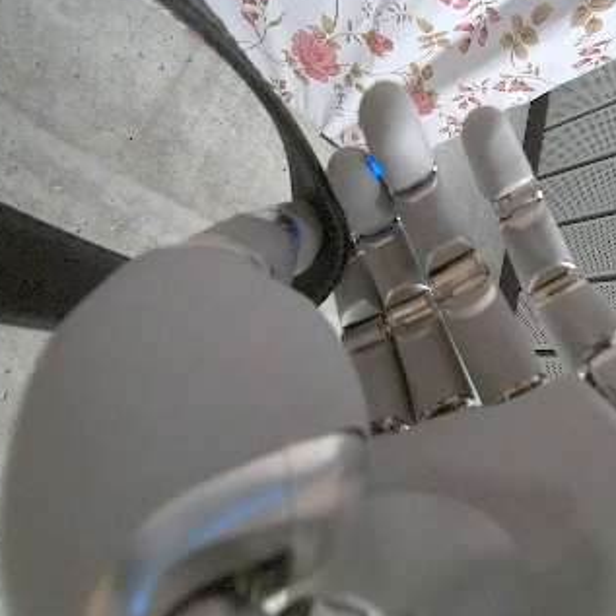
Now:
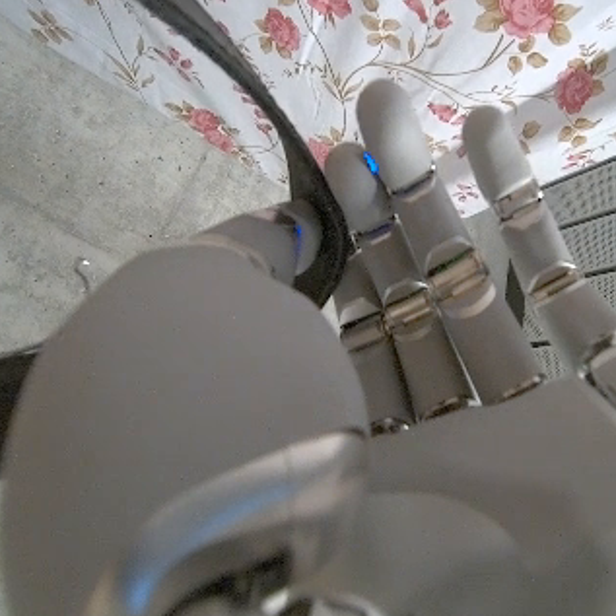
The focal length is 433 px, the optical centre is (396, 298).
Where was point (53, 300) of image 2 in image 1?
[25, 196]
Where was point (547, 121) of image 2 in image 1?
[560, 2]
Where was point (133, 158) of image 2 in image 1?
[111, 51]
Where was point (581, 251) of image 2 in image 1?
[588, 192]
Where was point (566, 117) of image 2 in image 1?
out of view
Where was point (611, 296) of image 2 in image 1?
[615, 238]
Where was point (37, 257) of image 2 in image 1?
[8, 149]
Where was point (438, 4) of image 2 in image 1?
out of view
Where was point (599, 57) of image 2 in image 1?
out of view
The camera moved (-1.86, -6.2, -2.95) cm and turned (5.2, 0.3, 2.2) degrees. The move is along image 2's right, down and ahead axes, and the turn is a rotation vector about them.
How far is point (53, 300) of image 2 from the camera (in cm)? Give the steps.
Same point in image 1: (25, 196)
Lens distortion: small, but non-square pixels can throw off triangulation
Depth ≈ 67.2 cm
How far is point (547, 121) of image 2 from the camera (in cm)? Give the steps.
Same point in image 1: (560, 2)
Lens distortion: small, but non-square pixels can throw off triangulation
Depth ≈ 53.5 cm
